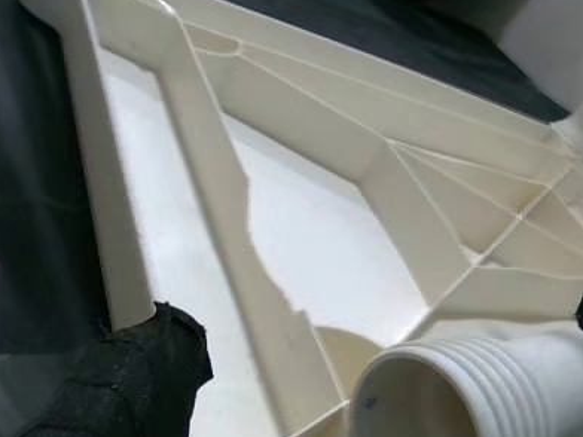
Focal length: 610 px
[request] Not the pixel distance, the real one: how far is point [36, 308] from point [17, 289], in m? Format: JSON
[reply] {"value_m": 0.009}
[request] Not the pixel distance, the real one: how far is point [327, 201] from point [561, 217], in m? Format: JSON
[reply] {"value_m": 0.217}
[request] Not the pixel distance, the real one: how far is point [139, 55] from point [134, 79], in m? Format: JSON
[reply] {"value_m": 0.020}
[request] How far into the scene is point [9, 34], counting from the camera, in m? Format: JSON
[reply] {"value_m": 0.311}
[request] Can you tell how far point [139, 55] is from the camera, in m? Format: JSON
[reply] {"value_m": 0.334}
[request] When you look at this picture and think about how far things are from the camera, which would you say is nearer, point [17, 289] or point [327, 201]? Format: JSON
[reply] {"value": "point [17, 289]"}
